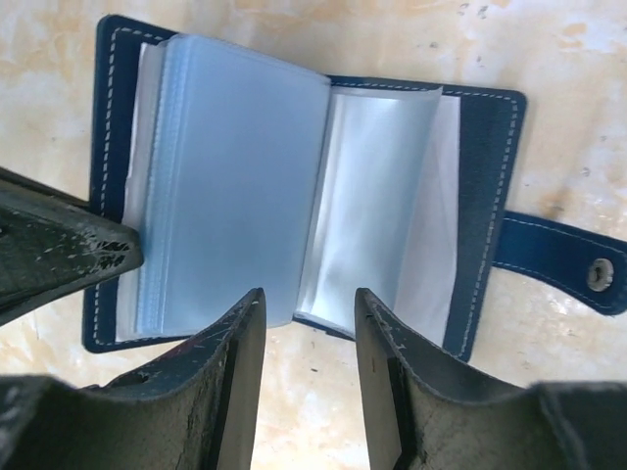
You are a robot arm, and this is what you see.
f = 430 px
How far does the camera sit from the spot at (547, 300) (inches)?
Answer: 6.1 inches
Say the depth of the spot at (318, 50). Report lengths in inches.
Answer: 6.6 inches
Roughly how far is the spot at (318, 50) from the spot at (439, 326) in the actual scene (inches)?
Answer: 4.6 inches
